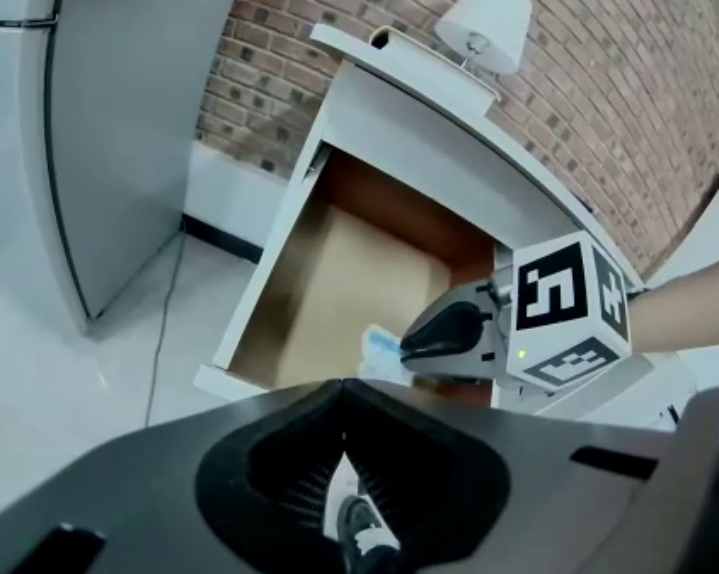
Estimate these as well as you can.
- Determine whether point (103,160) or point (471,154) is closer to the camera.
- point (471,154)
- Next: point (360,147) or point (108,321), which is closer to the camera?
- point (360,147)
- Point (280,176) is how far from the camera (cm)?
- 78.0 cm
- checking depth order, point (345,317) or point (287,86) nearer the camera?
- point (345,317)
